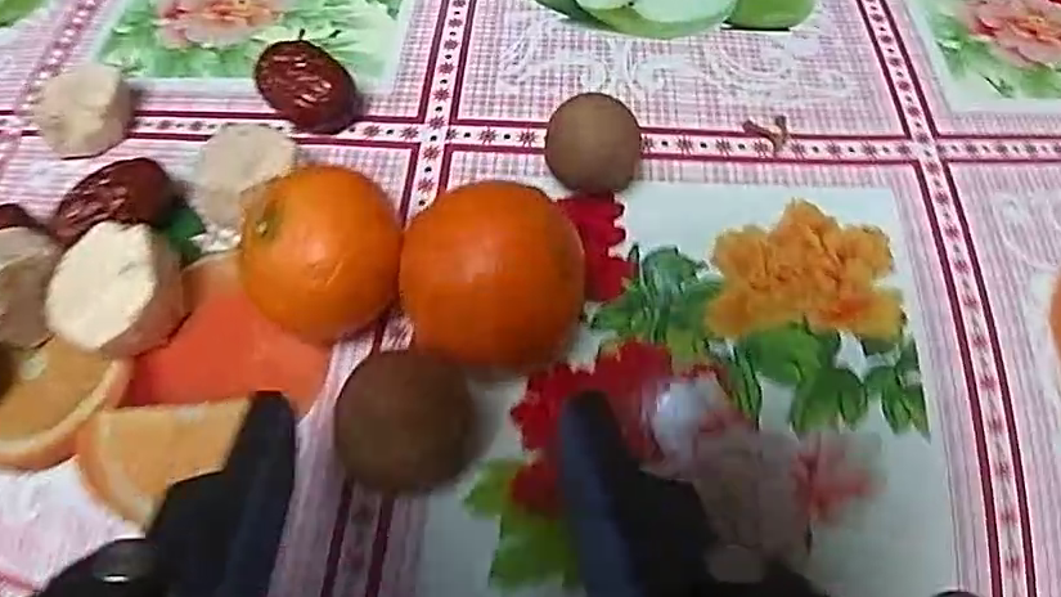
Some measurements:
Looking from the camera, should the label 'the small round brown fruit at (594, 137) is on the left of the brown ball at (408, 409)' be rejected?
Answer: yes
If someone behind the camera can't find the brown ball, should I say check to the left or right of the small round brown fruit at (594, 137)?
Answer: left
